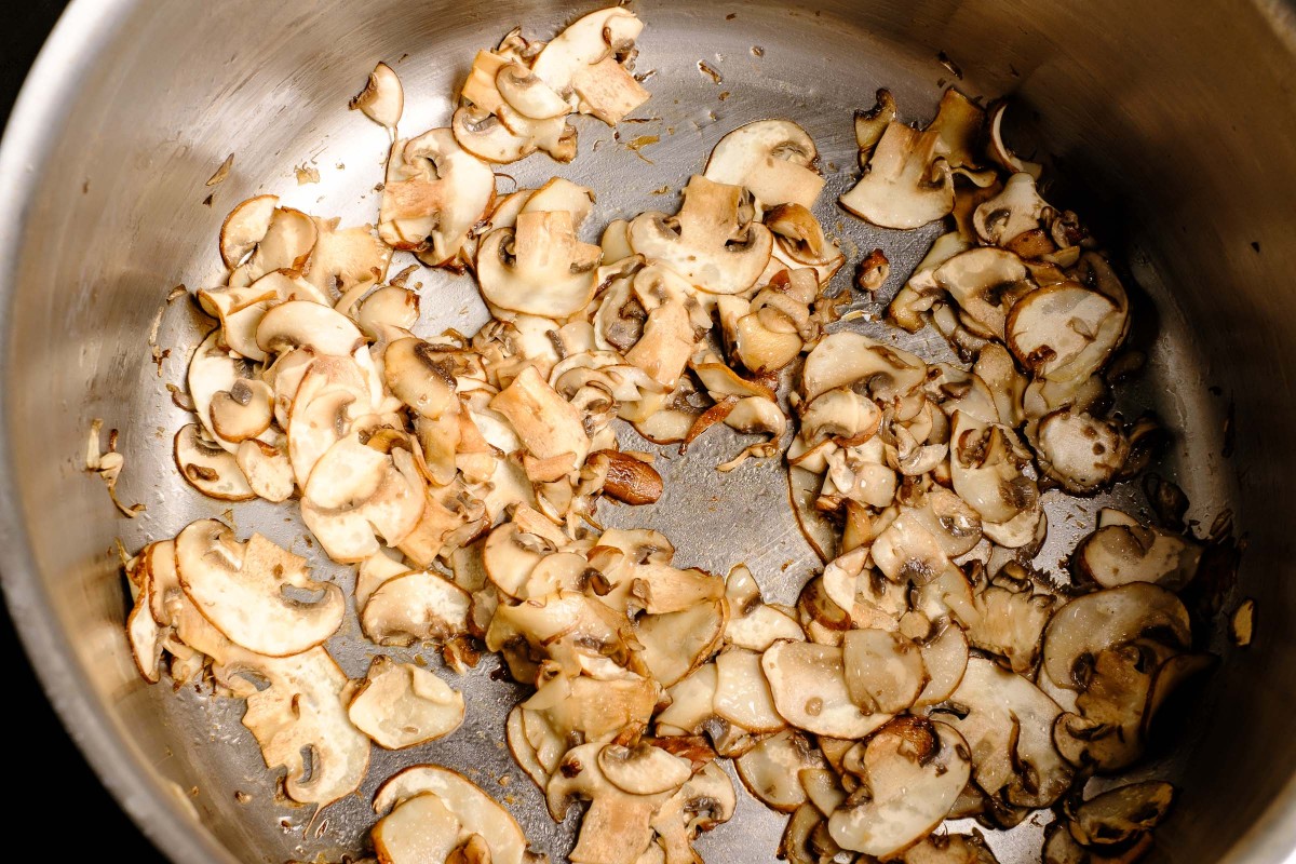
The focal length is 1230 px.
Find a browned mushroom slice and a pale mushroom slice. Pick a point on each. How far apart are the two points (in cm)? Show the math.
Browned mushroom slice: pixel (706, 239), depth: about 30.6 cm
Pale mushroom slice: pixel (255, 591), depth: about 27.6 cm
Offset in the image plane: about 13.3 cm
Depth offset = 30.6 - 27.6 = 3.0 cm
Distance = sqrt(offset in the image plane^2 + depth offset^2) = sqrt(13.3^2 + 3.0^2) = 13.6 cm
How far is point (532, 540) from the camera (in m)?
0.280
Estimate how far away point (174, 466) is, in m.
0.294
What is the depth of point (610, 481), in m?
0.290
